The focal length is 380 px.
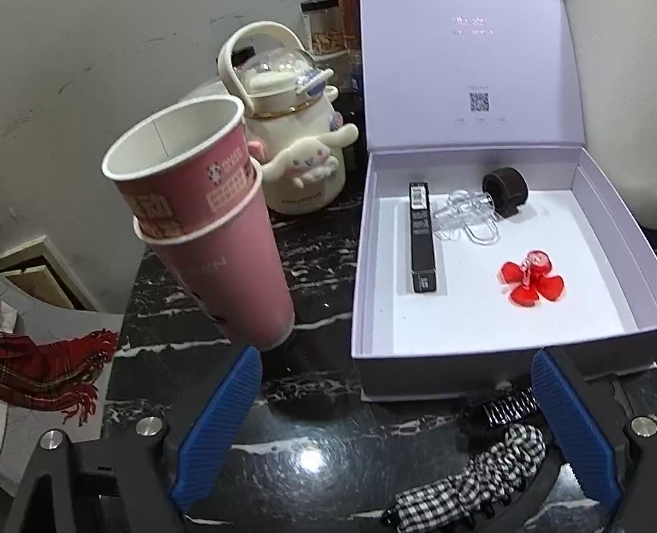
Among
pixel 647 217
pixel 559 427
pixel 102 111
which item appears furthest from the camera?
pixel 102 111

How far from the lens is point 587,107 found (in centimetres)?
29.3

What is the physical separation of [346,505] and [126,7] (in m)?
0.668

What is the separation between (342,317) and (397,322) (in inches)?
1.79

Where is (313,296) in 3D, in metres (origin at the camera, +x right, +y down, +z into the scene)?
(-0.013, 0.025, 0.326)

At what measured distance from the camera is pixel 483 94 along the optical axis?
32.0 cm

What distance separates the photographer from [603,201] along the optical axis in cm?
27.8

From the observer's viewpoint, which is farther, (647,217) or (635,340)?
(647,217)

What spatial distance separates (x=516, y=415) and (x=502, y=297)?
11.0 centimetres

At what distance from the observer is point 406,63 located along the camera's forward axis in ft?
1.085

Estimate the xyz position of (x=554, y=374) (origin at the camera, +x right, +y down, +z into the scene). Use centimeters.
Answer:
(6.0, 3.1, 8.8)

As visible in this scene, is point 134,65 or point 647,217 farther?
point 134,65

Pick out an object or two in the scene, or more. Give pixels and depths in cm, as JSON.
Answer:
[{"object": "tabletop", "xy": [333, 450], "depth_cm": 23.1}, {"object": "stacked pink paper cups", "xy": [209, 219], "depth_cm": 19.1}]

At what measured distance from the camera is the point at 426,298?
0.966 feet

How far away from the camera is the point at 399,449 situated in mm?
222

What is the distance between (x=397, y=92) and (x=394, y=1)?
10.5 cm

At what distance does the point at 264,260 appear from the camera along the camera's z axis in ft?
0.790

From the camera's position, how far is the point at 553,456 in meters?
0.177
